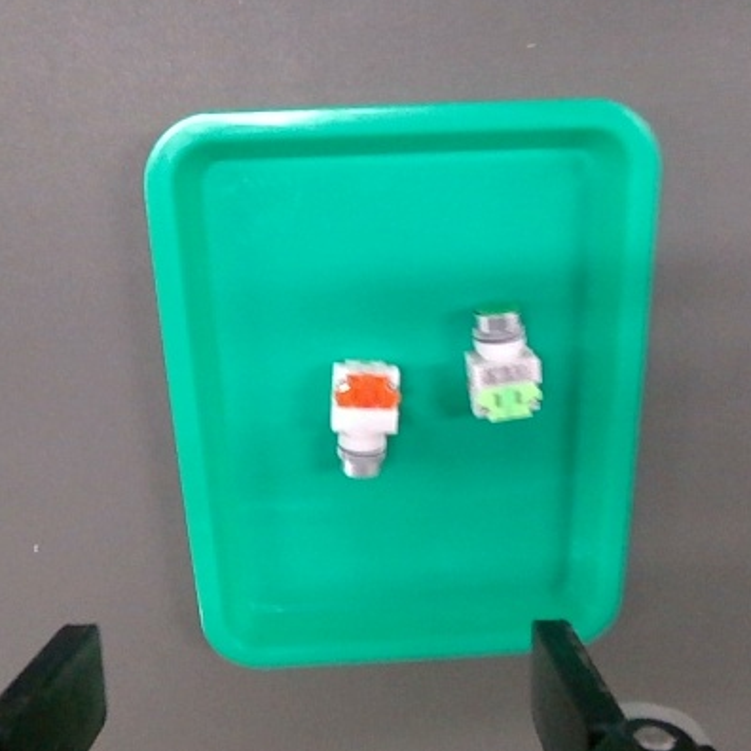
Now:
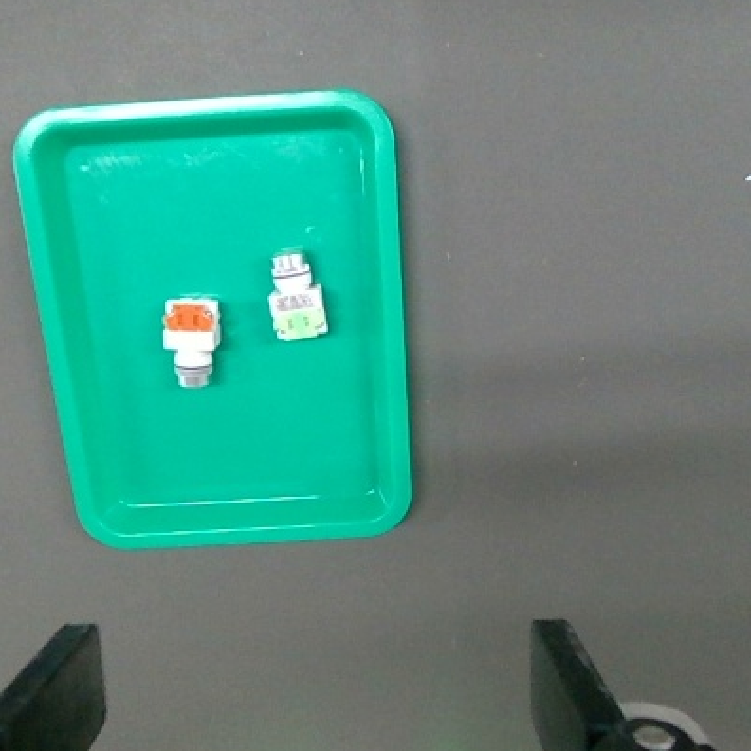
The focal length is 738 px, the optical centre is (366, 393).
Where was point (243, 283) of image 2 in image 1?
[428, 343]
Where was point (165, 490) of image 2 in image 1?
[307, 591]
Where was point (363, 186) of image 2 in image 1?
[595, 223]
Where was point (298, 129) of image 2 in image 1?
[519, 147]
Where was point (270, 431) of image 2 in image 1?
[444, 522]
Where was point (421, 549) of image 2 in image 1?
[613, 656]
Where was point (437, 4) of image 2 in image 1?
out of view
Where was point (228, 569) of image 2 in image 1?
[376, 681]
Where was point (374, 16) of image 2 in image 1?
out of view
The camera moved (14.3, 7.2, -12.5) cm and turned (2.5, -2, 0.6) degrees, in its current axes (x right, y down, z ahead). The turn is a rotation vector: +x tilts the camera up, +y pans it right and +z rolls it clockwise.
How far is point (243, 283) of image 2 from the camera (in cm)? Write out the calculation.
Same point in image 1: (428, 343)
Lens distortion: small
Without the rotation = (428, 343) rotated by (-2.5, 2, -0.6) degrees = (454, 374)
Disparity in x = 454 - 243 = 211 px
Pixels from centre = 454 - 366 = 88 px
Depth = (focal length * move right - pixels from centre * move ahead) / disparity = (738 * 14.3 - 88 * (-12.5)) / 211 = (10553.4 - (-1100)) / 211 = 11653.4 / 211 = 55.2 cm
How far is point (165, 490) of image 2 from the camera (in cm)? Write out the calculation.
Same point in image 1: (307, 591)
Lens distortion: small
Without the rotation = (307, 591) rotated by (-2.5, 2, -0.6) degrees = (335, 626)
Disparity in x = 335 - 165 = 170 px
Pixels from centre = 335 - 366 = -31 px
Depth = (focal length * move right - pixels from centre * move ahead) / disparity = (738 * 14.3 - (-31) * (-12.5)) / 170 = (10553.4 - 387.5) / 170 = 10165.9 / 170 = 59.8 cm
